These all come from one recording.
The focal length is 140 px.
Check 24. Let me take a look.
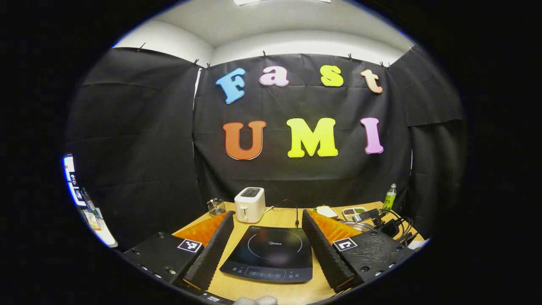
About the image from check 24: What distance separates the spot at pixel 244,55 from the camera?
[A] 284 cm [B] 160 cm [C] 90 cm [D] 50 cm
C
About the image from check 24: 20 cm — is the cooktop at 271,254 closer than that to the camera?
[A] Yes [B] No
B
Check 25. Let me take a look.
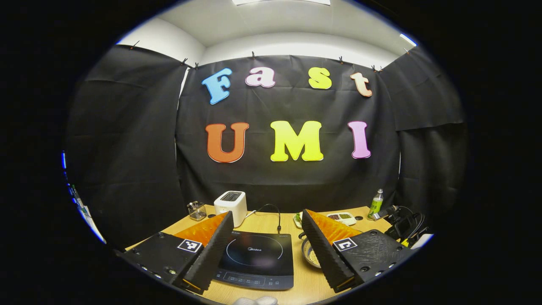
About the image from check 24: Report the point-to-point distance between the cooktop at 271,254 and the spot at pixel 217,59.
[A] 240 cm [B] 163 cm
B
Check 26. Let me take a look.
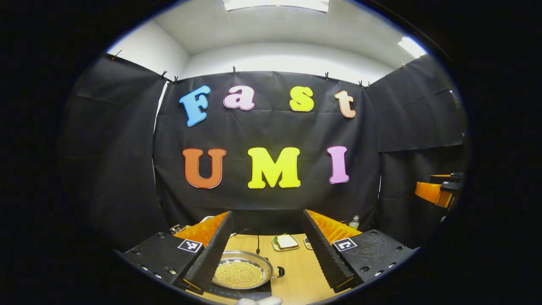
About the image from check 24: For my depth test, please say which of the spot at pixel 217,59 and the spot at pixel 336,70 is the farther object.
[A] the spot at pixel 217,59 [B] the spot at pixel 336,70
A
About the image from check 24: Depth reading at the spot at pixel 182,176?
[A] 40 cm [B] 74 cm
B
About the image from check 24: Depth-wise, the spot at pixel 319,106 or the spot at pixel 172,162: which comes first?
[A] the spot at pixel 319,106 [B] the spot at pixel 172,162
B
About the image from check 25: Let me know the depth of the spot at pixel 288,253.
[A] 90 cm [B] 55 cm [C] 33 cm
C
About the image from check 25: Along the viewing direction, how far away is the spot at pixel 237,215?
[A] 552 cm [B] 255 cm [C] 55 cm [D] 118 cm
C
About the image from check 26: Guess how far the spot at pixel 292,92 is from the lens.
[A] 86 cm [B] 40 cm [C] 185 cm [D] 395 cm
A
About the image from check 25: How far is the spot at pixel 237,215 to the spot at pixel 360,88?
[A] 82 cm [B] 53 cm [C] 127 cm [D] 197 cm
C
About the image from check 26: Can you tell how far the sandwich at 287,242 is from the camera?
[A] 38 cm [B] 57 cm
B
